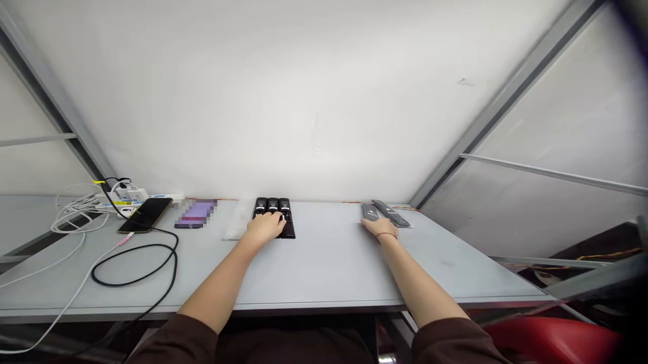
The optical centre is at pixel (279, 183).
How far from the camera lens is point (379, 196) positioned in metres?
0.658

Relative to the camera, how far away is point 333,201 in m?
0.641

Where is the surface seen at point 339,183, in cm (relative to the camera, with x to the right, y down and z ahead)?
(23.7, 0.2, 63.1)

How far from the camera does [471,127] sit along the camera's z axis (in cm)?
48.9

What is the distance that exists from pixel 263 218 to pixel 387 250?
1.005ft

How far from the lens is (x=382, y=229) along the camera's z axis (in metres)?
0.422

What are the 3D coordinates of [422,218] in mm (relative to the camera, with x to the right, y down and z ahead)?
(501, 169, 563)

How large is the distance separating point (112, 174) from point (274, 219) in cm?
56.9

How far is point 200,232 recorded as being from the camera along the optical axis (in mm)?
444

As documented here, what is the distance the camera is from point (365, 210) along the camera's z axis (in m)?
0.573

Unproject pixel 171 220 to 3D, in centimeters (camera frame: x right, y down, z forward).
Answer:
(-31.5, 14.5, 46.6)

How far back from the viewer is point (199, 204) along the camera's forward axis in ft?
1.841

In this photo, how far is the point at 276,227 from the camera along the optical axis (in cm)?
36.2

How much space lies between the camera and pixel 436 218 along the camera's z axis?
0.666m

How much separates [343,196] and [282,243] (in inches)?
13.98
